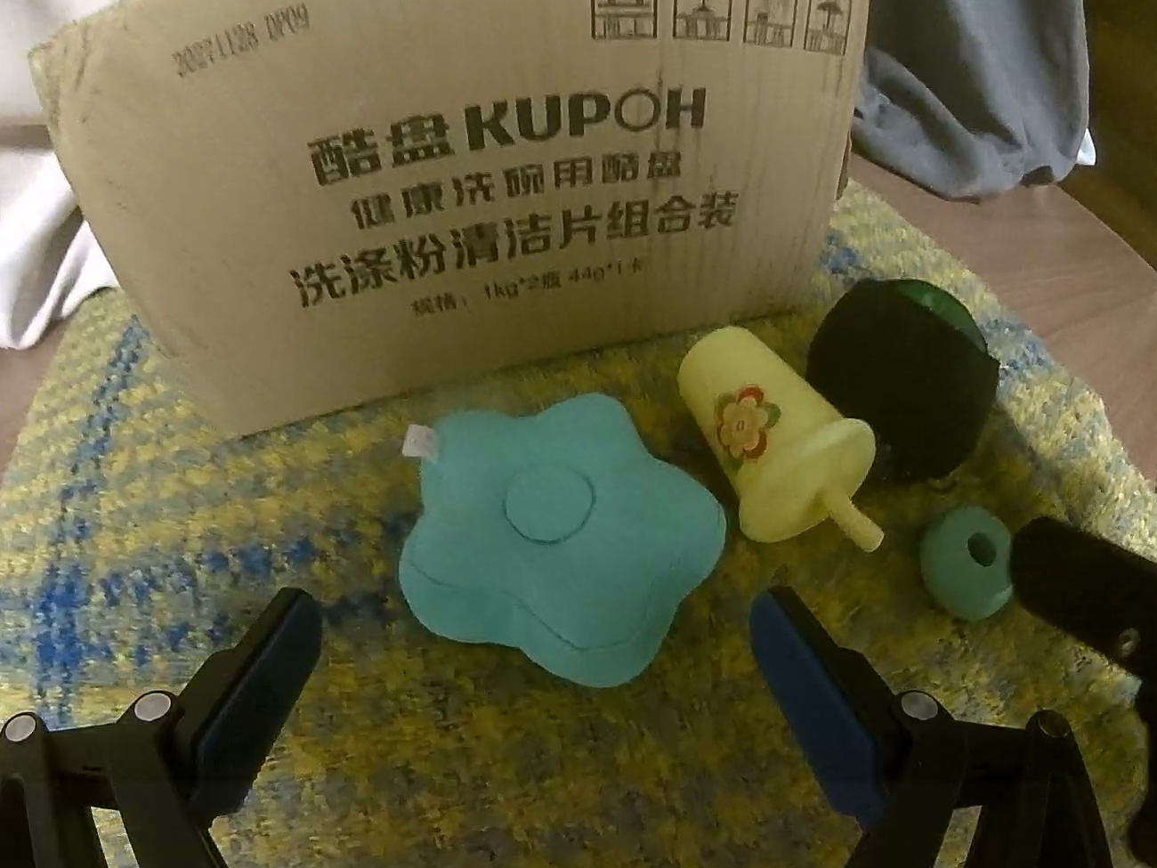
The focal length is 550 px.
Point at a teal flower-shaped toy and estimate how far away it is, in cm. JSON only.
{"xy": [558, 543], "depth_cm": 12.1}
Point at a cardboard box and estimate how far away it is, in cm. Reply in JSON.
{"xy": [380, 150], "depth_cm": 11.6}
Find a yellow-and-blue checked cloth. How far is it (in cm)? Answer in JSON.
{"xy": [454, 816], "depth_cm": 10.3}
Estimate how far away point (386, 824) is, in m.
0.101
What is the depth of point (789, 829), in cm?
9.2
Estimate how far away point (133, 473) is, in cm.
17.5
